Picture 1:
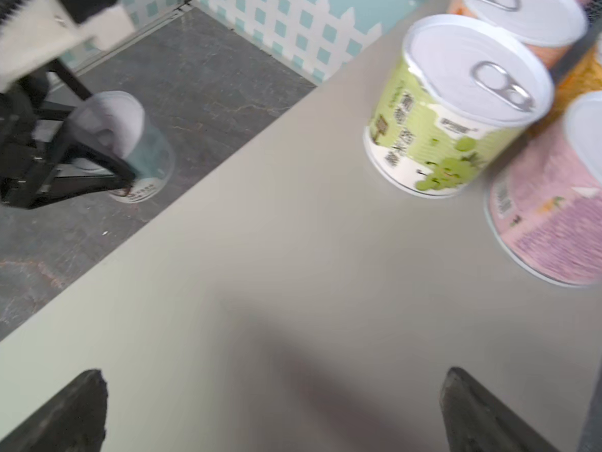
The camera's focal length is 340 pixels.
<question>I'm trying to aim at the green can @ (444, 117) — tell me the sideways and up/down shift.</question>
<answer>right by 8.3 cm and up by 4.6 cm</answer>
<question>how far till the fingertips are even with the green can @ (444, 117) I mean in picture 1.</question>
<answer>9.8 cm</answer>
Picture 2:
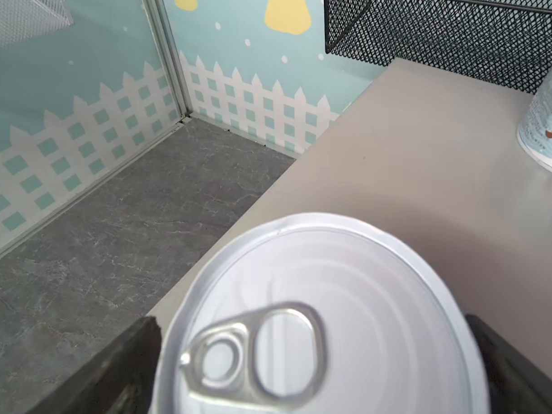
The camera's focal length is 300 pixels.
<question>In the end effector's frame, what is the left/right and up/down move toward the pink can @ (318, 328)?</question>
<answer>right by 0.4 cm and up by 1.7 cm</answer>
